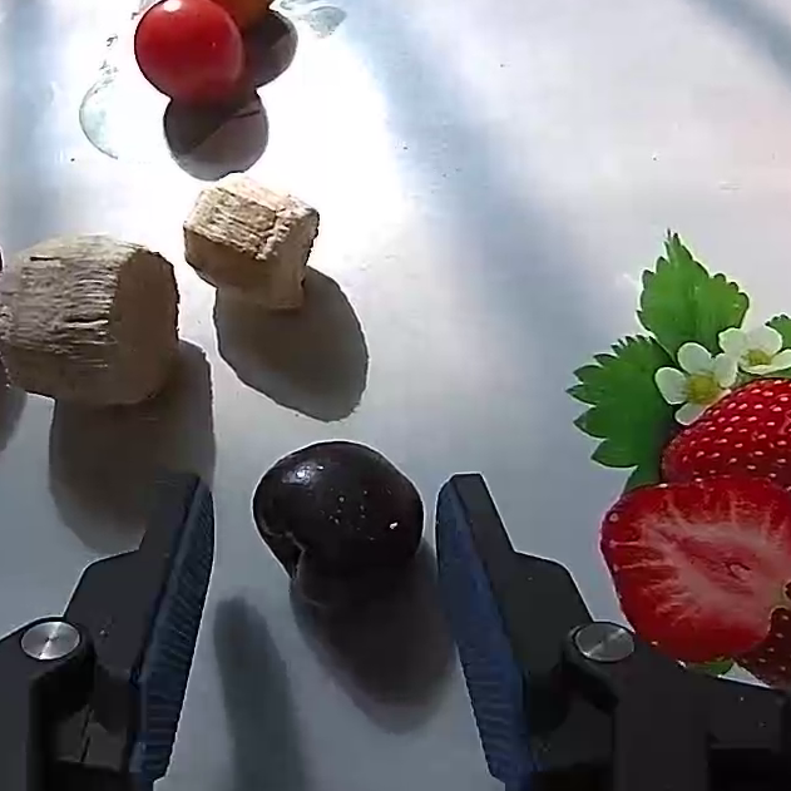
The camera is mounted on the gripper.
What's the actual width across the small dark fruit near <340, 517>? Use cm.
2.3
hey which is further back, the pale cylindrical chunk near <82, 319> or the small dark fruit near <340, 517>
pale cylindrical chunk
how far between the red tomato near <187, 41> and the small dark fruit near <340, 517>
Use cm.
13.0
